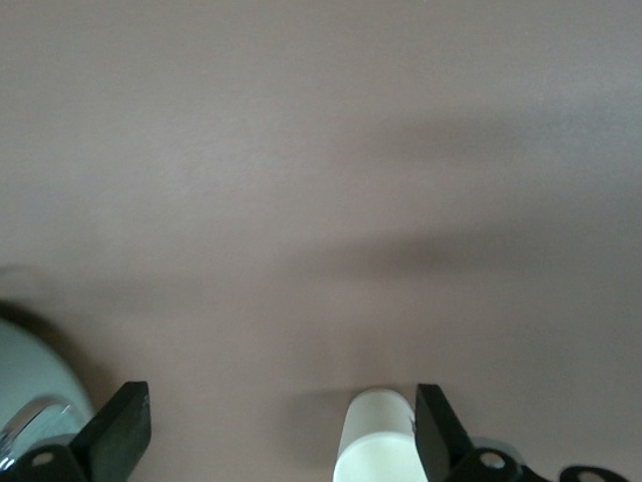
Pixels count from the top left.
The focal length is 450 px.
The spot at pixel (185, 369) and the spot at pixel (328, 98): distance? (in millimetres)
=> 263 mm
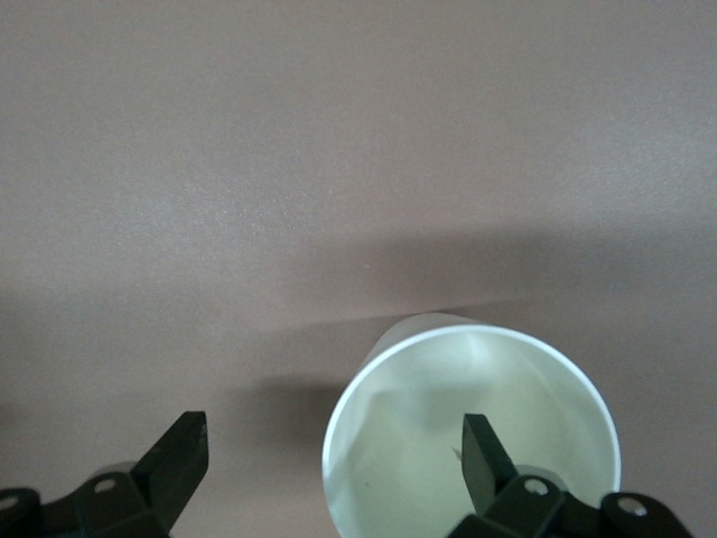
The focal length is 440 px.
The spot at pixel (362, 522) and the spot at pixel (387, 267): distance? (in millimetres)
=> 100 mm
